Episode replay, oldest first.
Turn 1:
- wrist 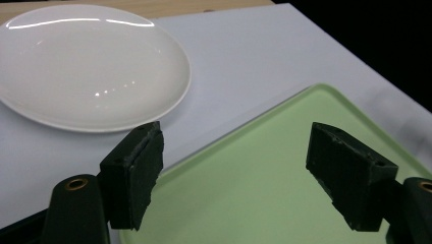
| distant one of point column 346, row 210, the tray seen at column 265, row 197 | tray seen at column 265, row 197 |
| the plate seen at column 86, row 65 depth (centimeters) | 25.7 |
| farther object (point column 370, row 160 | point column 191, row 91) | point column 191, row 91 |
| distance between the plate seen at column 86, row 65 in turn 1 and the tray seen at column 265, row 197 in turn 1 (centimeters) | 25.1 |
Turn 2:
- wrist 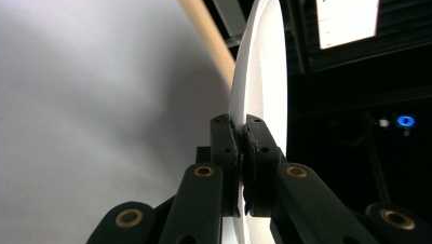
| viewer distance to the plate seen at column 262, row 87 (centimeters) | 22.9 |
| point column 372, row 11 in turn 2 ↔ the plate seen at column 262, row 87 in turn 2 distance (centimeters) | 159.7 |
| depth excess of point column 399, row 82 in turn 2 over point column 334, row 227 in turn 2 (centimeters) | 128.1 |
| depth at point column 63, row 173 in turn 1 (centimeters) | 18.9 |
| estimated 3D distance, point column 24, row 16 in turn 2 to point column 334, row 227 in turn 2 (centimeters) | 12.4 |
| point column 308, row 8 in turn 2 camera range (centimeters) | 137.9 |
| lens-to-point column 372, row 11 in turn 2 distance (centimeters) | 139.4 |
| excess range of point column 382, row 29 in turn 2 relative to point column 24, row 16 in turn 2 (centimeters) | 141.8 |
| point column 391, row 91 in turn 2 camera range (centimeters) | 133.9 |
